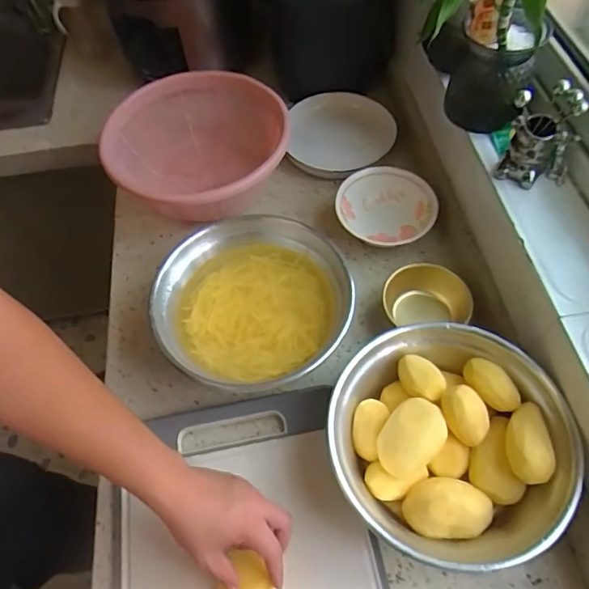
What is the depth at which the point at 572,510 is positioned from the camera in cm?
45.0

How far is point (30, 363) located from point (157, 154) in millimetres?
545

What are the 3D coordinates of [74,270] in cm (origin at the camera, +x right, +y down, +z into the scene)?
(-53.6, -5.8, 117.4)

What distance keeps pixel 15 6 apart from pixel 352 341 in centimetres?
106.5

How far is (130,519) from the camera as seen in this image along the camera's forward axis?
0.546 meters

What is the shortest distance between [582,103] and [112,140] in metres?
0.642

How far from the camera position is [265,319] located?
646 millimetres

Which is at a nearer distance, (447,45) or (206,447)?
(206,447)

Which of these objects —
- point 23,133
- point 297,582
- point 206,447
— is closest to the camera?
point 297,582

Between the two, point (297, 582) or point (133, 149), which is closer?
point (297, 582)

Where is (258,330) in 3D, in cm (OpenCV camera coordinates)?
(-4.8, 4.8, 63.7)

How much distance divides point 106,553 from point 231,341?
0.280 meters

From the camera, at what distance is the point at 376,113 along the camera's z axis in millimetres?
848

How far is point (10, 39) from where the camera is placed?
3.646 ft

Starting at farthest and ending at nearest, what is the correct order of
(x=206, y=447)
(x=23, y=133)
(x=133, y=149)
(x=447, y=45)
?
(x=23, y=133), (x=133, y=149), (x=447, y=45), (x=206, y=447)

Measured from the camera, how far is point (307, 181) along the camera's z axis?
0.824 metres

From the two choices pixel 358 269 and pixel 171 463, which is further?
pixel 358 269

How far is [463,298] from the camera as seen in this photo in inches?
25.71

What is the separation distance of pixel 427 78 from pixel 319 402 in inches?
21.82

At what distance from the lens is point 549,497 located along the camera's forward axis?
490 mm

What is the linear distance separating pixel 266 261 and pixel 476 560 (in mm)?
441

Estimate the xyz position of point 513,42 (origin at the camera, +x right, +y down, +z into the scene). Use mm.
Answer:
(270, -311, 595)

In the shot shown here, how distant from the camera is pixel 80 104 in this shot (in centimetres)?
102.6
